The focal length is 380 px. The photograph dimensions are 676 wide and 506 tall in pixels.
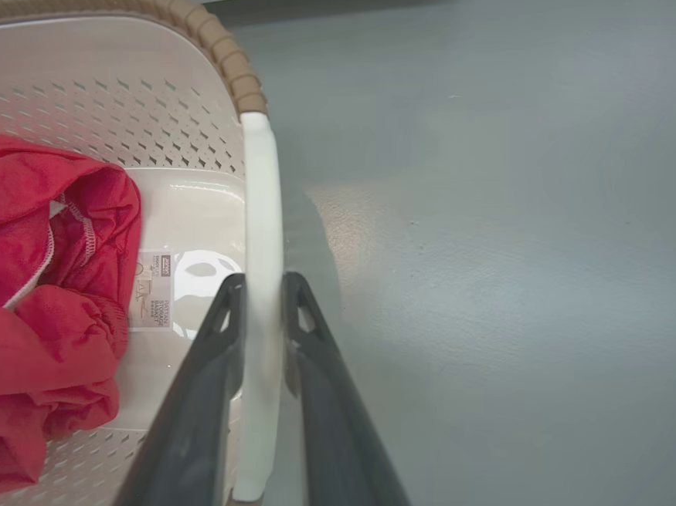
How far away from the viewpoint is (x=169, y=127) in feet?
0.69

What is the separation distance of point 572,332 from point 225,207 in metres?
0.21

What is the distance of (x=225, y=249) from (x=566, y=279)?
19.4cm

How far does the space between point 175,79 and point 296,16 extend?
4.54 inches

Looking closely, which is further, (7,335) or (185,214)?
(185,214)

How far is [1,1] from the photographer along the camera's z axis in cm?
13.7

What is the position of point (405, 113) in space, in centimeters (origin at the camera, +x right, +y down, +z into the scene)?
(3.9, -8.1, 23.6)

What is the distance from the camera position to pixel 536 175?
0.730ft

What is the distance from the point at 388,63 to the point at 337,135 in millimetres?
52

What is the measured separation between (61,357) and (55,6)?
16.3 centimetres

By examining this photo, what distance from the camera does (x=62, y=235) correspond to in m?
0.22

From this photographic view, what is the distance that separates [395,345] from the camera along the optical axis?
21.7 centimetres

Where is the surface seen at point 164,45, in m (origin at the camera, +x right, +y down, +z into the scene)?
(-0.072, -0.087, 0.153)

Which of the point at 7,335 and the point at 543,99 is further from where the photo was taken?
the point at 543,99

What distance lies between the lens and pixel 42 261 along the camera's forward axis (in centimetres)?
20.1

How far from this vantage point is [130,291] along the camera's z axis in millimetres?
240

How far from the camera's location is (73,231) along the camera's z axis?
0.738 ft

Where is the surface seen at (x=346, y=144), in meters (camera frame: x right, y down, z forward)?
(0.004, -0.066, 0.238)

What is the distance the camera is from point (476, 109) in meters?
0.23
